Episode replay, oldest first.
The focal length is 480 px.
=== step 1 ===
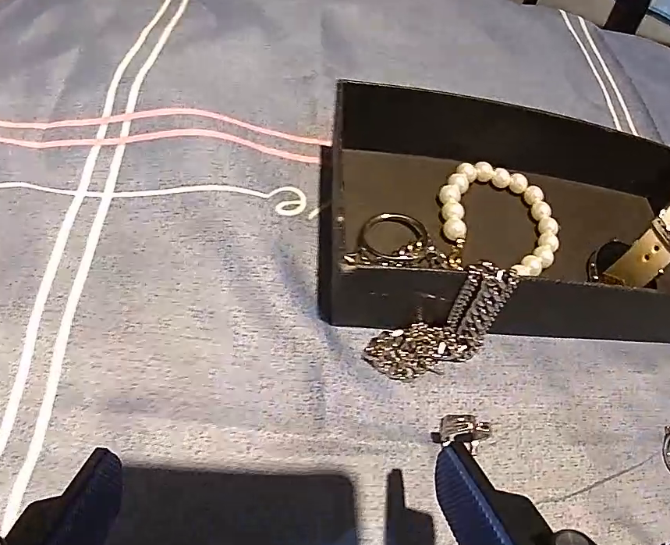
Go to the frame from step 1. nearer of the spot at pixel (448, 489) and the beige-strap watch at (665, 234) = the spot at pixel (448, 489)
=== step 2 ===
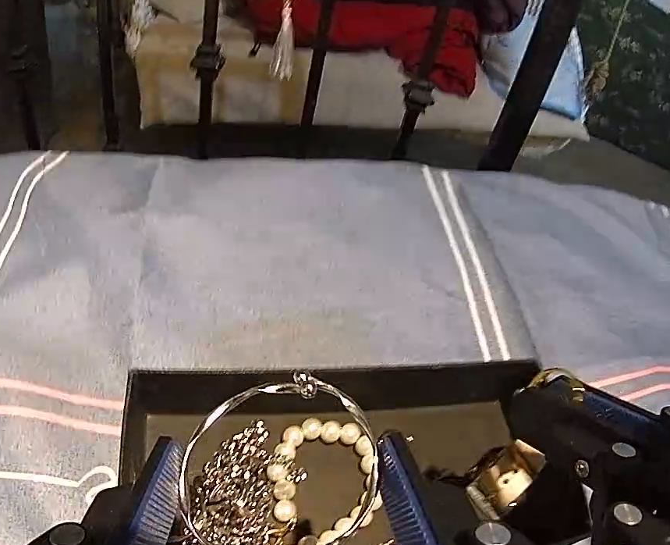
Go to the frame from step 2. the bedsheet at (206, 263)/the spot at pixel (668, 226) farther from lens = the spot at pixel (668, 226)
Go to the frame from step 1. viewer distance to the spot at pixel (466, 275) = 147 mm
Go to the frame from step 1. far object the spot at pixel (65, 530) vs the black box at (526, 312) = the black box at (526, 312)
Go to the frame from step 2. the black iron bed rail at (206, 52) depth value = 441 mm
